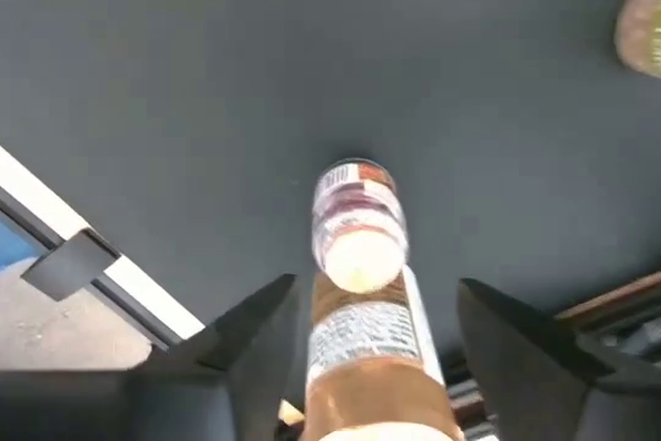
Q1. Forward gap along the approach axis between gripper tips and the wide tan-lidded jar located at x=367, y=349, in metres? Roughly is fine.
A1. 0.02 m

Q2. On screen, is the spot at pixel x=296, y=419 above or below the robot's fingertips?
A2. below

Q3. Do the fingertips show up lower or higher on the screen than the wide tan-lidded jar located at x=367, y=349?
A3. higher

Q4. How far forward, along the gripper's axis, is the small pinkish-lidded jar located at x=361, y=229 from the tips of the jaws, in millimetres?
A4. 47 mm

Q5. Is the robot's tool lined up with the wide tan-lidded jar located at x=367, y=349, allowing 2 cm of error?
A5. no

